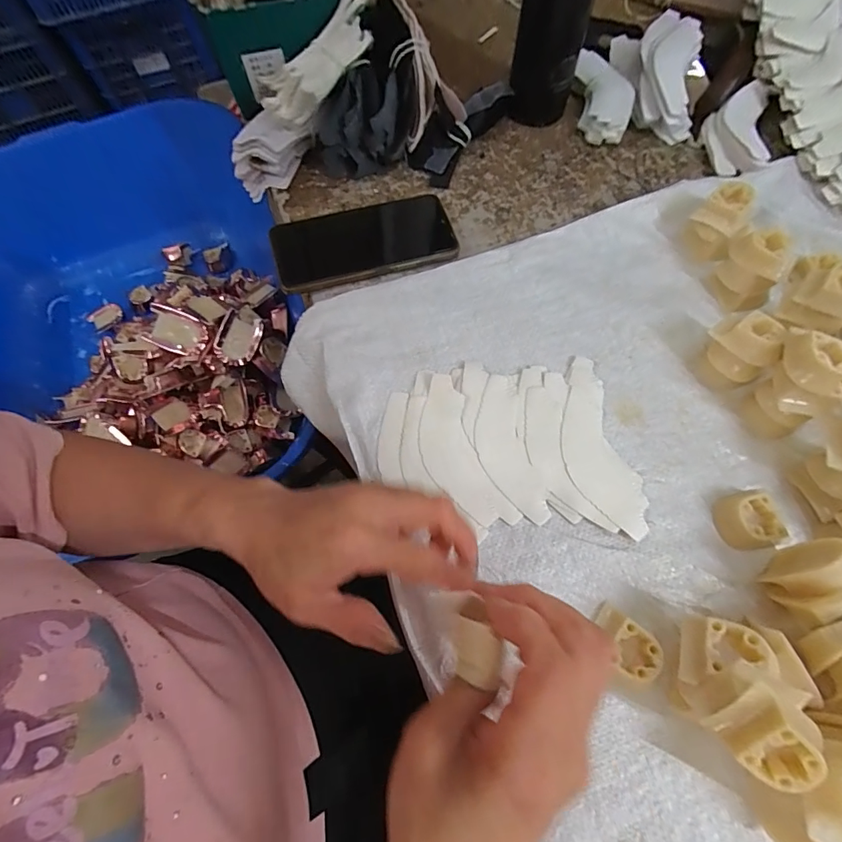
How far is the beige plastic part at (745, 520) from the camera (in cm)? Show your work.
Edge pixels: (713, 524), (784, 524)
Real size across the line of sight ≈ 4.9 cm
Apparent size = 784 - 713 = 71 px
Focal length ≈ 440 px
Depth = focal length * real size / apparent size = 440 * 4.9 / 71 = 30.4 cm
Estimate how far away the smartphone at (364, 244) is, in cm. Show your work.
Edge pixels: (274, 262), (449, 221)
Real size across the line of sight ≈ 16.5 cm
Apparent size = sqrt((449 - 274)^2 + (262 - 221)^2) = 180 px
Depth = focal length * real size / apparent size = 440 * 16.5 / 180 = 40.3 cm
